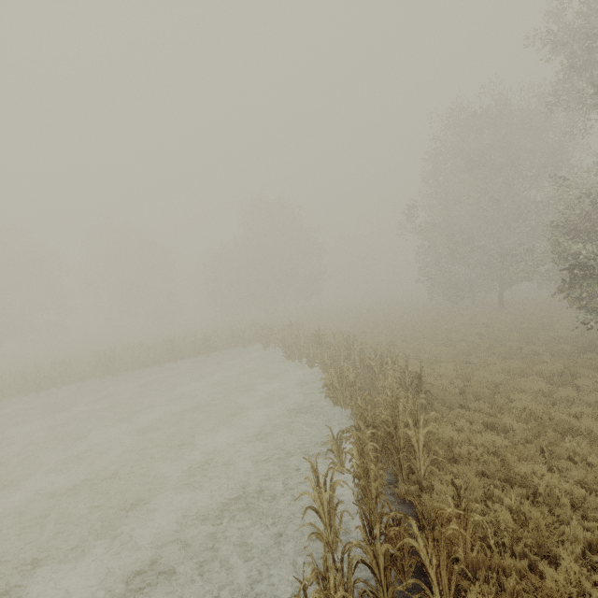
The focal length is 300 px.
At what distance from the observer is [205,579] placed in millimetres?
5699

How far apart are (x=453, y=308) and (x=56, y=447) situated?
3152cm

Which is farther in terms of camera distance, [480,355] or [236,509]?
[480,355]

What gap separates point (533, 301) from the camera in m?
29.8

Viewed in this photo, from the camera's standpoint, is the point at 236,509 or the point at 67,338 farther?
the point at 67,338

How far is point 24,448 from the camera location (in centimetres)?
1227

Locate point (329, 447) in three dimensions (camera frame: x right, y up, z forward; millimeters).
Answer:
(959, -4678, 9445)

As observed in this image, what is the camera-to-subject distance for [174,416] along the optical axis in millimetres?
14023

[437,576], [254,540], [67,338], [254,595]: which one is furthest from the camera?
[67,338]

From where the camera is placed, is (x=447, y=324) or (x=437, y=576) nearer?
(x=437, y=576)

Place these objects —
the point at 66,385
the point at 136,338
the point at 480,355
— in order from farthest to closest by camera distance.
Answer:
1. the point at 136,338
2. the point at 66,385
3. the point at 480,355

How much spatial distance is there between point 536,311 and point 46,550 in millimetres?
30786

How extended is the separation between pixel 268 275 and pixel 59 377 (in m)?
28.0

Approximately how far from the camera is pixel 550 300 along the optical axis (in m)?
28.6

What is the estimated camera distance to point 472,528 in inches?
204

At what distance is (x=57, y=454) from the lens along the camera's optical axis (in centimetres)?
1160

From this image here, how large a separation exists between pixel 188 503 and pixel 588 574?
26.8 feet

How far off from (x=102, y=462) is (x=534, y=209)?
99.0 ft

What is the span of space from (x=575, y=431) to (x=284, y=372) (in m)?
13.2
